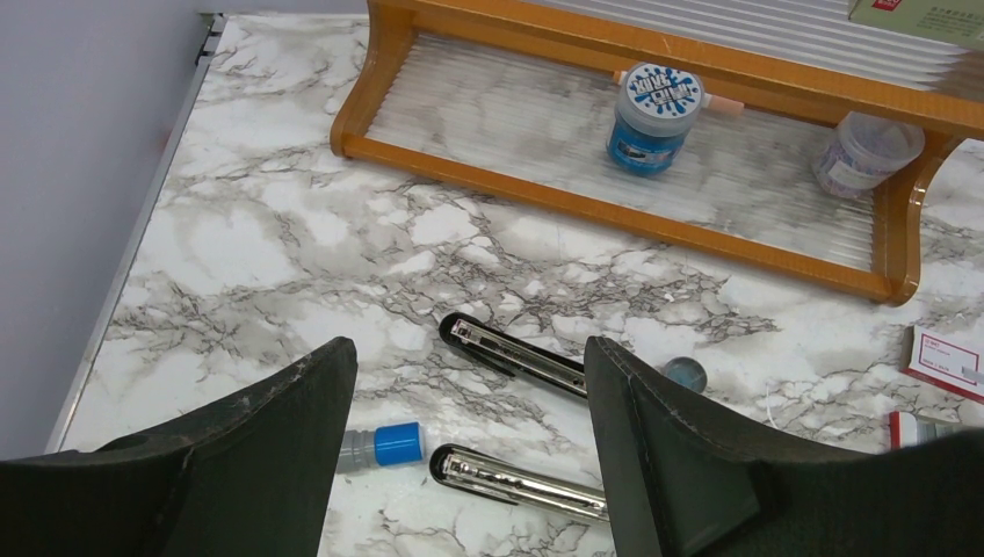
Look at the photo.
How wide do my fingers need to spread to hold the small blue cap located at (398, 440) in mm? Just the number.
33
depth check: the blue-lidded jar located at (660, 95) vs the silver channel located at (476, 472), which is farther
blue-lidded jar
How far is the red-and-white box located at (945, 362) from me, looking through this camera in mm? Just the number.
383
